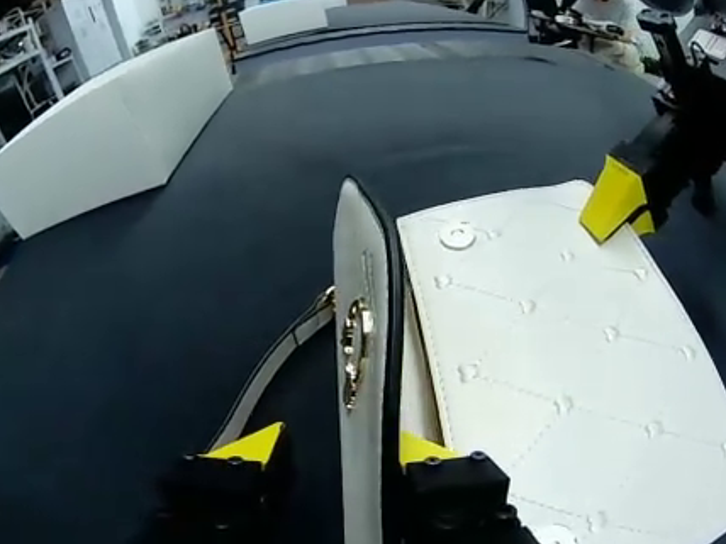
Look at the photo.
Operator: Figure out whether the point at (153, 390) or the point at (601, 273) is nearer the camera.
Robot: the point at (601, 273)
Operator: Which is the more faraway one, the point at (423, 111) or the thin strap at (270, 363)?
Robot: the point at (423, 111)
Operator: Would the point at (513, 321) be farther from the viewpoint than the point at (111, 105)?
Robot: no
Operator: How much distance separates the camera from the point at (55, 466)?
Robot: around 14.7 cm
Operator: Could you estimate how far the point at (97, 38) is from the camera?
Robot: around 271.8 cm
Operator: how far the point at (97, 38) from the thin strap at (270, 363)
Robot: around 493.5 cm
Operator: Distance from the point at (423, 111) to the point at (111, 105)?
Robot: around 37.3 cm
